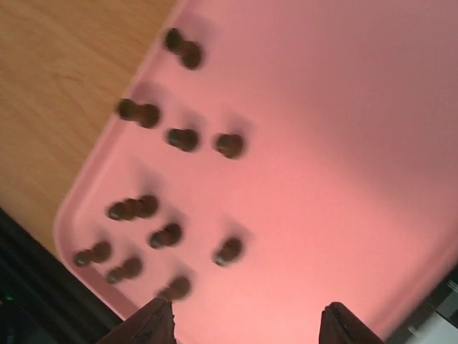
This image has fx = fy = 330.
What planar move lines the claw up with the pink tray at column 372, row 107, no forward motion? Right 0.070 m, up 0.038 m
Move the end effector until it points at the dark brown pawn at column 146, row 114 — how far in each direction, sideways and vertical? Left 0.069 m, up 0.030 m
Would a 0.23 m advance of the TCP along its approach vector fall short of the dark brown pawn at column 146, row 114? Nope
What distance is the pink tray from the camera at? About 0.192 m
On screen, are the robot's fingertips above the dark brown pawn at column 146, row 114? Nope
